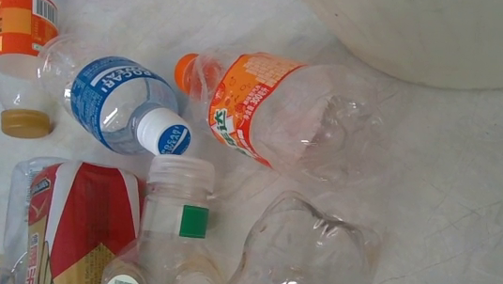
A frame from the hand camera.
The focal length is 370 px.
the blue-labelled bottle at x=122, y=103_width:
2 in
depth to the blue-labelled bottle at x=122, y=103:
10 in
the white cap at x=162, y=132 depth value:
9 in
